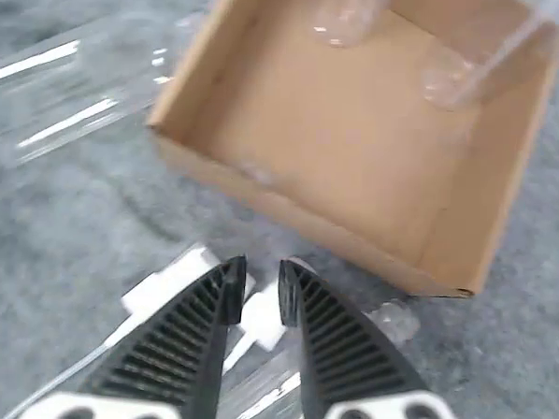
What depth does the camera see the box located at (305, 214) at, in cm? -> 18.1 cm
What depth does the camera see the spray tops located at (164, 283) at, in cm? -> 20.7 cm
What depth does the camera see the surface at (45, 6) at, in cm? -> 22.3 cm
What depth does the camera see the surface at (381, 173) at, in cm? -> 23.7 cm
